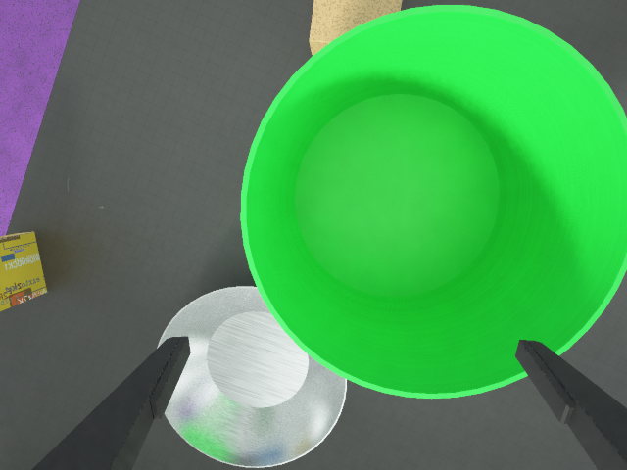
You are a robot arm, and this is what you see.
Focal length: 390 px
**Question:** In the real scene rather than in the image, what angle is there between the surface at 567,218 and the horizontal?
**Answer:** 86°

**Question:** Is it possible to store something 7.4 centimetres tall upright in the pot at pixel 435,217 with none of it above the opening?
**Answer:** yep

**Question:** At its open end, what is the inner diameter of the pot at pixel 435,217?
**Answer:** 19.2 centimetres

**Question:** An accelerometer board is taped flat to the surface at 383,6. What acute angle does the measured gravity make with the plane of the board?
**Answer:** 90°

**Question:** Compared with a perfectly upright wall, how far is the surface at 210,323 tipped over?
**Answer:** 48°

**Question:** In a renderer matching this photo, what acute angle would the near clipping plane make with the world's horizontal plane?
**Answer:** 10°

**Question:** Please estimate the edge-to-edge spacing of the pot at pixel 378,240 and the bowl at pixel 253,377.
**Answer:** 1.5 centimetres

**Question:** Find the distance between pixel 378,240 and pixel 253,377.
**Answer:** 16.7 centimetres

